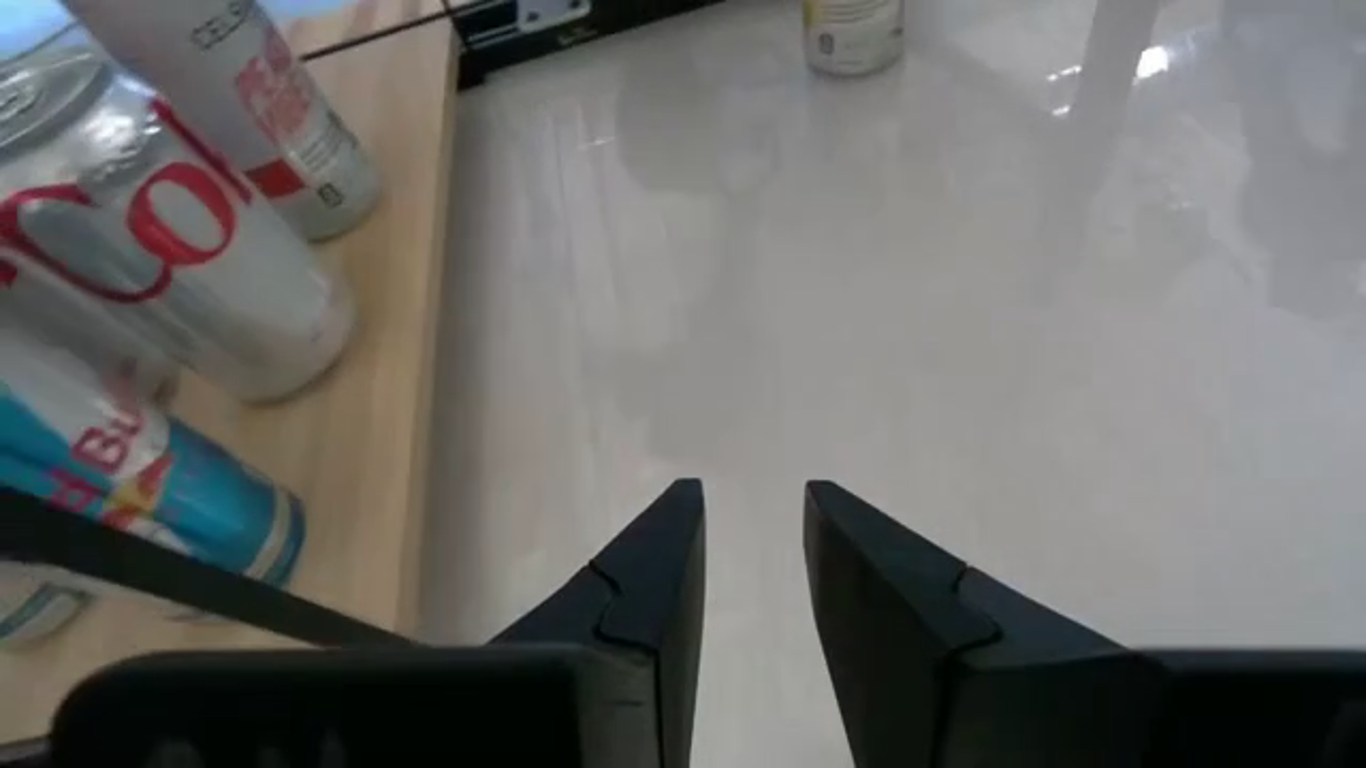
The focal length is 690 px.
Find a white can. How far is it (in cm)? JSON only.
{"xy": [837, 33], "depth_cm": 37.3}
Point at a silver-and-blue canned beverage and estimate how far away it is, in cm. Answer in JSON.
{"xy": [101, 455], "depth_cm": 17.5}
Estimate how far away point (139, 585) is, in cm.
13.9
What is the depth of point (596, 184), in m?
0.398
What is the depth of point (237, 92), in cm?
26.8
